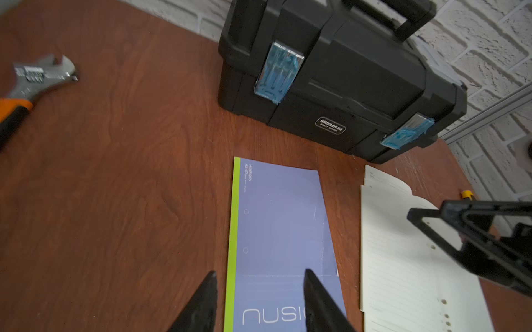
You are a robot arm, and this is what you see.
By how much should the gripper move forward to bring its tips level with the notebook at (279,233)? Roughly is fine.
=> About 14 centimeters.
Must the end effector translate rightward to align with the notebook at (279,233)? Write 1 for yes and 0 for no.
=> 1
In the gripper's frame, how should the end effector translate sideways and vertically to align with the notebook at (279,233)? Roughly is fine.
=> 3 centimeters right, then 11 centimeters down.
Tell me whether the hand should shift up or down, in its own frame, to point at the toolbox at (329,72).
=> Up.
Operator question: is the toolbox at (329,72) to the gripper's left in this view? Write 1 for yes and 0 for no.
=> 0
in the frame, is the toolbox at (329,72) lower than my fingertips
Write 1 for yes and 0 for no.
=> 0.
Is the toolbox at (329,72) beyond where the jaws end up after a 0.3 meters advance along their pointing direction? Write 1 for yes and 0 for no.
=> 0
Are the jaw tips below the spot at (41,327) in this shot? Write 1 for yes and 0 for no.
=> 0.
